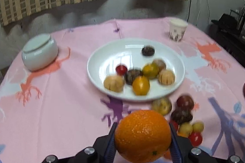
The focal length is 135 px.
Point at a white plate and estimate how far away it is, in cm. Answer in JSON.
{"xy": [107, 57], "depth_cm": 37.8}
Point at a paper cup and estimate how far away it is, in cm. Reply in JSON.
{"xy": [177, 29], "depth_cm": 44.0}
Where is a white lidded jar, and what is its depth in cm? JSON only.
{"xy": [39, 52], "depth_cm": 30.7}
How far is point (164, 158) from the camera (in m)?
0.215
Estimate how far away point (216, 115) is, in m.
0.284
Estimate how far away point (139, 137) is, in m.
0.086
